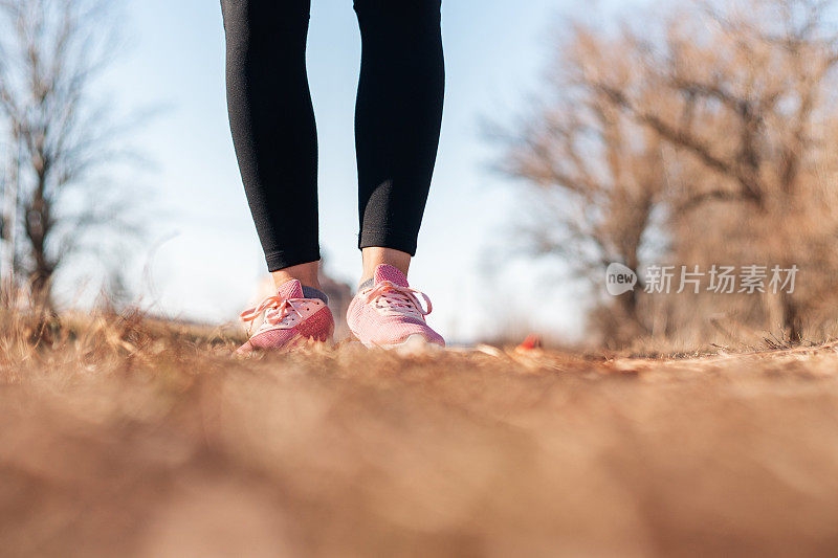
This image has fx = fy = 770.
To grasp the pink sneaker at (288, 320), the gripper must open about 10 cm.
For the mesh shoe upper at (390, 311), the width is 9 cm.
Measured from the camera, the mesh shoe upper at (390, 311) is 91 cm away.
